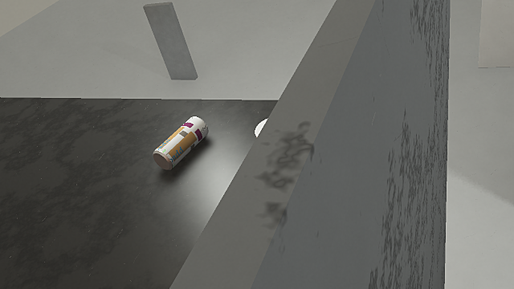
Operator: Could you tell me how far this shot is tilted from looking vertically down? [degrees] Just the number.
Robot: 54
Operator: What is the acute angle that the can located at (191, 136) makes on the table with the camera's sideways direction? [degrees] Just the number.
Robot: 56
